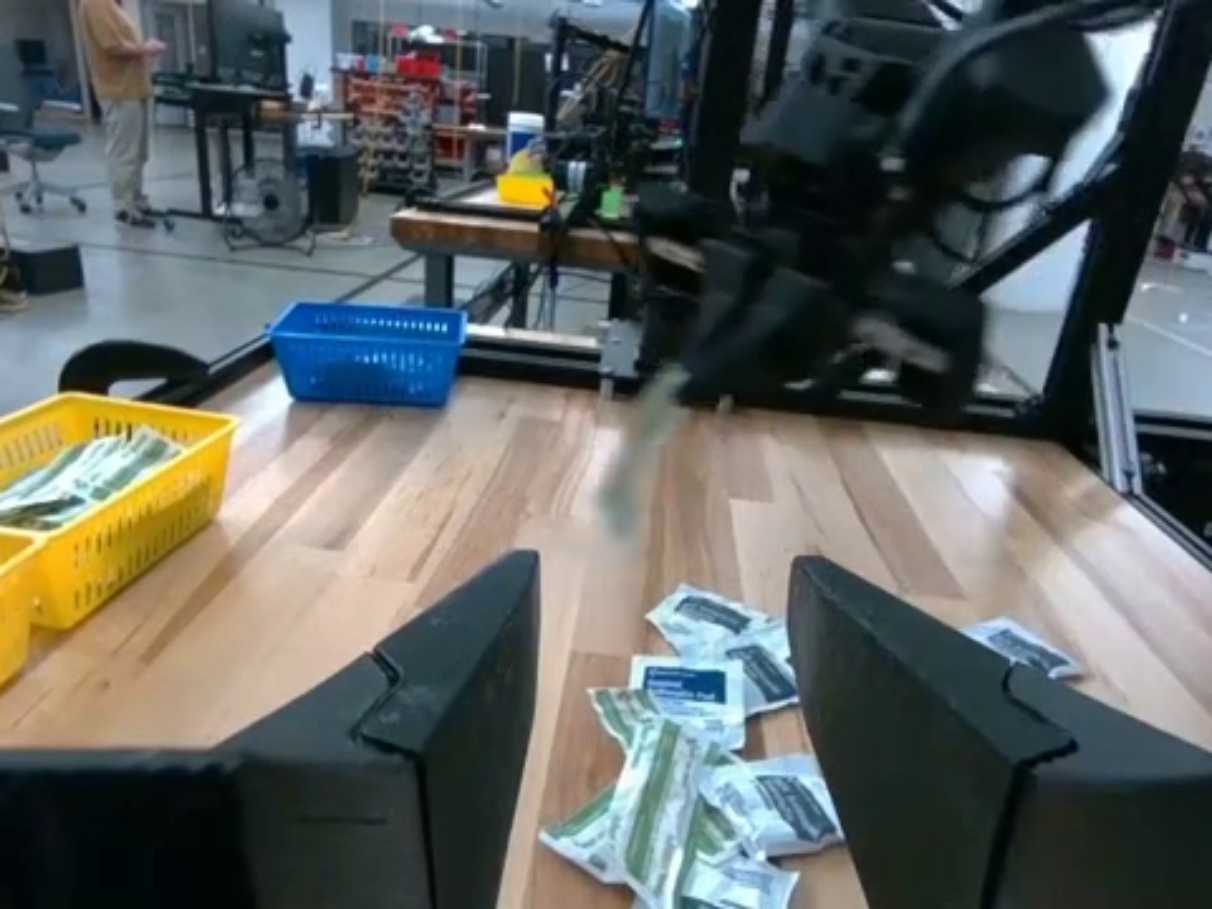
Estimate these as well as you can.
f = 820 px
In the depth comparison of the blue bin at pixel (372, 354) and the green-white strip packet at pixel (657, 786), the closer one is the green-white strip packet.
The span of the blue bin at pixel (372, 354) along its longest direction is 14.2 centimeters.
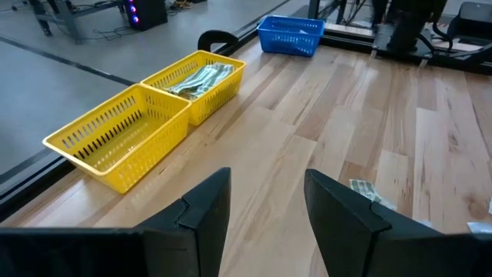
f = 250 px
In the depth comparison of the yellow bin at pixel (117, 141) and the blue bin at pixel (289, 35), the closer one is the yellow bin.
